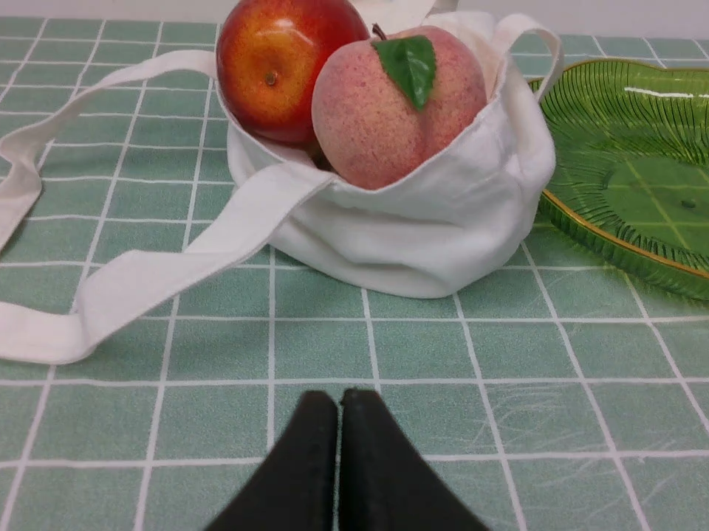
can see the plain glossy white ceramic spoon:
No
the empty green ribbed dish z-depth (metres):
0.45
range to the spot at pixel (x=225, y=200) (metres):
0.39
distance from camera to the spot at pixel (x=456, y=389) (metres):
0.30
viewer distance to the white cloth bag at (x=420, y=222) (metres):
0.29
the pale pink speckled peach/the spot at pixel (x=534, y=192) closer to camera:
pale pink speckled peach
